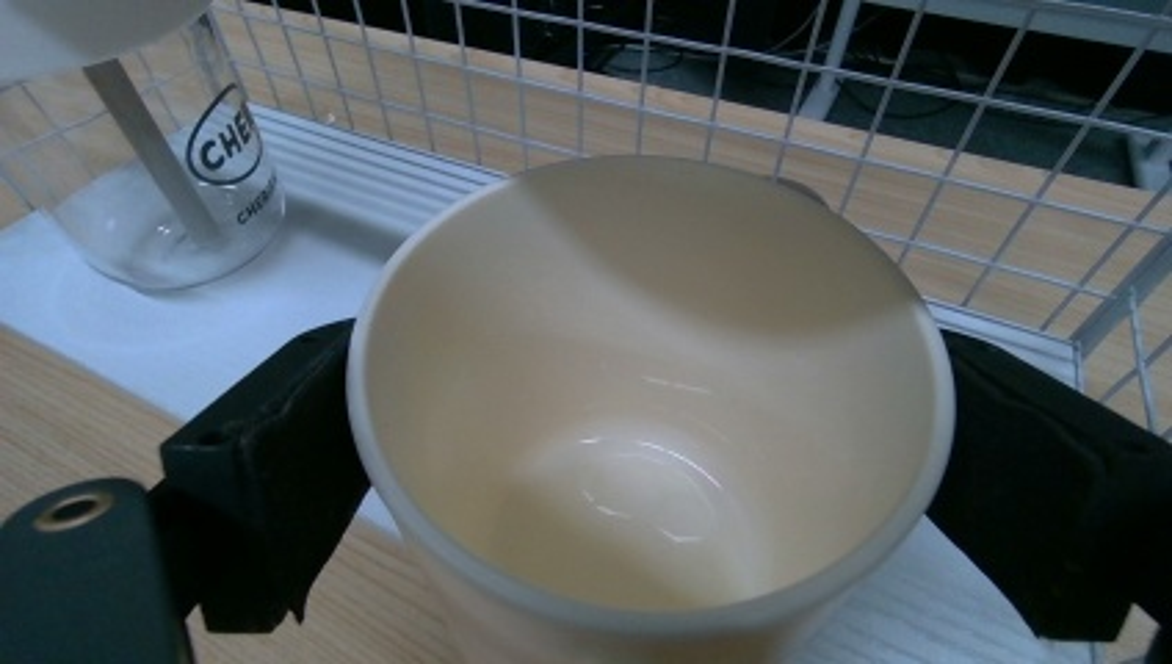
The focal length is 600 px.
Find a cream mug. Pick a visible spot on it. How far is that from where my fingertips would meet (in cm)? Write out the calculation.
Where the fingertips would meet: at (632, 366), depth ≈ 11.2 cm
Cream mug: at (648, 388), depth ≈ 14.1 cm
Forward = object depth - fingertip depth = 14.1 - 11.2 = 2.9 cm
Right of the fingertips ≈ 0.6 cm
Down from the fingertips ≈ 0.7 cm
Straight-line distance = √(forward² + right² + down²) = √(2.9² + 0.6² + 0.7²) = 3.0 cm
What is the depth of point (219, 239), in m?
0.206
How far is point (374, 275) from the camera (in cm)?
22.2
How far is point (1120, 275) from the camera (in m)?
0.239
